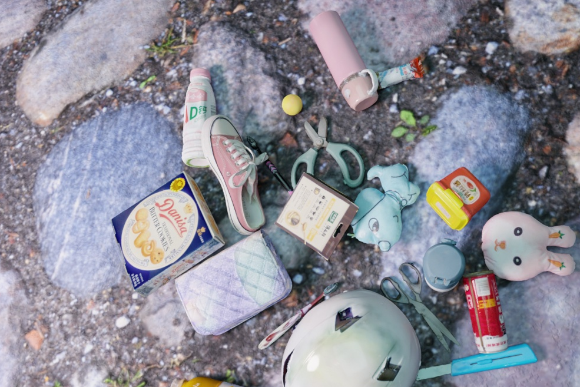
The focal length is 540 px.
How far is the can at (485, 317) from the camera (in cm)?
91.7
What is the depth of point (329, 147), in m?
1.03
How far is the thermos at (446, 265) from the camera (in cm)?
86.8
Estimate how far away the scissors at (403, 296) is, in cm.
96.4
